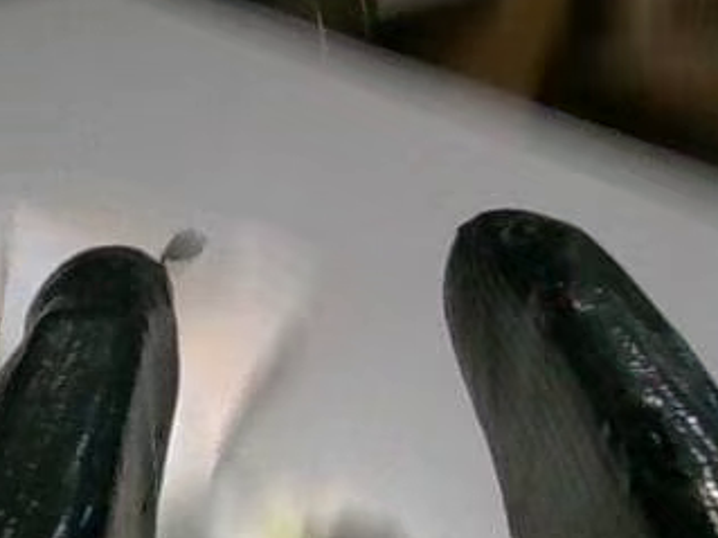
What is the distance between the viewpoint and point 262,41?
864mm

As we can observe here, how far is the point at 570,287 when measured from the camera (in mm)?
81

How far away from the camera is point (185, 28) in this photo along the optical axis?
0.858 metres

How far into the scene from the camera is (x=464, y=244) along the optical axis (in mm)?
104

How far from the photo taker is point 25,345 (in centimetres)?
7.4

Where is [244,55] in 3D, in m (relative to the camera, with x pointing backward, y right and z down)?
(-0.834, -0.108, -0.200)

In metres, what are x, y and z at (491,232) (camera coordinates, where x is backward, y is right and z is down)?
(-0.097, 0.014, -0.004)

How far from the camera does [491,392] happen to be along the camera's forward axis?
97 millimetres

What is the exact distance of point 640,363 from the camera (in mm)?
73

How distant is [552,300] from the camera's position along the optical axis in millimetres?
81

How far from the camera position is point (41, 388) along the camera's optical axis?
2.61 inches
